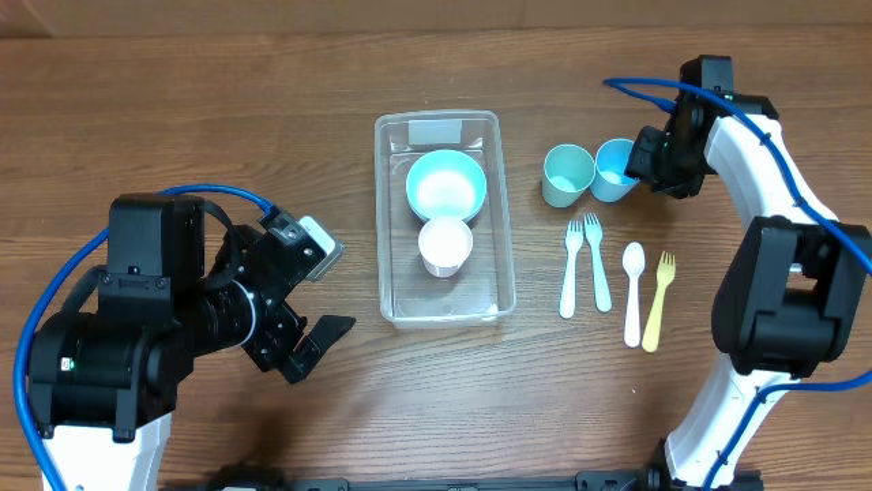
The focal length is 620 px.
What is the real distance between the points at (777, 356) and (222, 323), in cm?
45.9
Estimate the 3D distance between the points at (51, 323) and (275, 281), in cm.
18.8
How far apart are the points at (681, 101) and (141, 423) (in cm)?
68.1
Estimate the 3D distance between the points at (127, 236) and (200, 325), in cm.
8.6
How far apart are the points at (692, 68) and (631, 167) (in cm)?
14.4
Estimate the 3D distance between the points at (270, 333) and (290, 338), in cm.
2.2
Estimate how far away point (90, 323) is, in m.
0.375
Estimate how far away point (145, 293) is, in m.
0.418
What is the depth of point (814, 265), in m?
0.539
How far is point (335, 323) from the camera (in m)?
0.534
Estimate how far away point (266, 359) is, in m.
0.528
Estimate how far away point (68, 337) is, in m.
0.368
